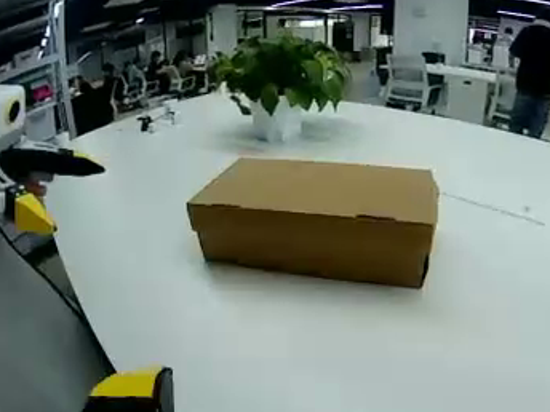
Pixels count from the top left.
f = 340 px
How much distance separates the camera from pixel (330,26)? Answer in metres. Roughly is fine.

5.68 m

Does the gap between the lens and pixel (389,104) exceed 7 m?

nope

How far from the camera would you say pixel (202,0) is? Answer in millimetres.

6017 mm

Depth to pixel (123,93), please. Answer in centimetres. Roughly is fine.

492 cm

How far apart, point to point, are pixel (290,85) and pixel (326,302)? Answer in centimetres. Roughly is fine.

61 cm

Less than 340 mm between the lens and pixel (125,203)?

nope

